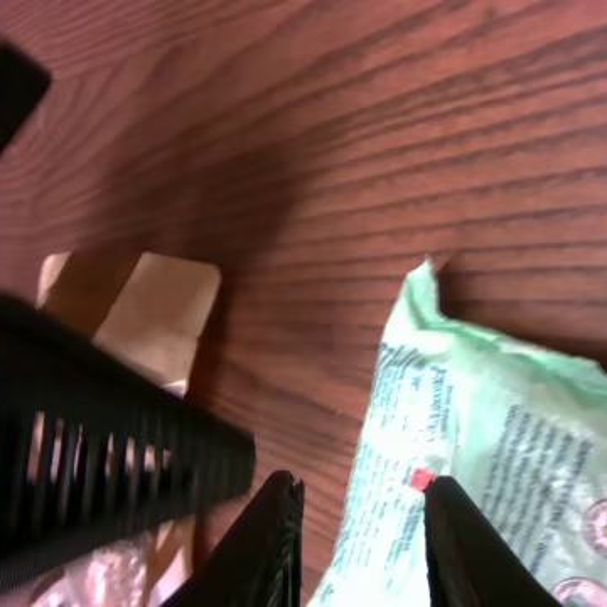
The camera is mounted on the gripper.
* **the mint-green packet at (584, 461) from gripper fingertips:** 43 millimetres
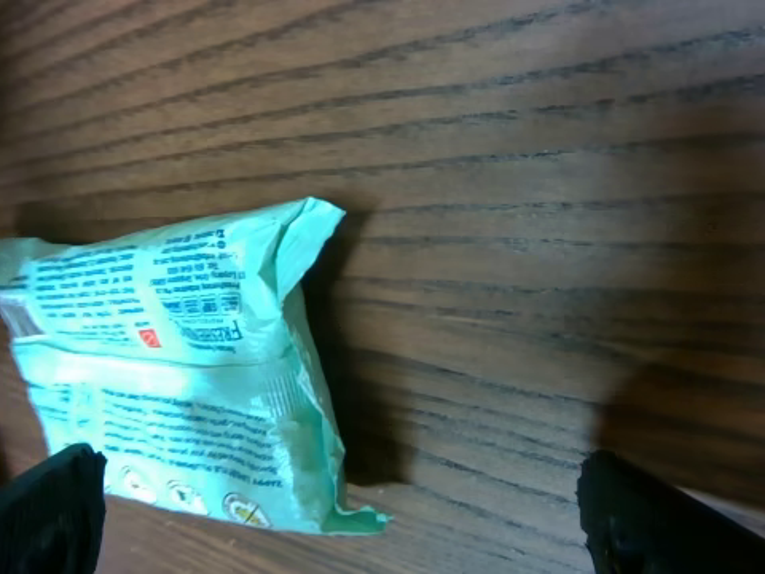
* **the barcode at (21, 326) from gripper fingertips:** 108 millimetres
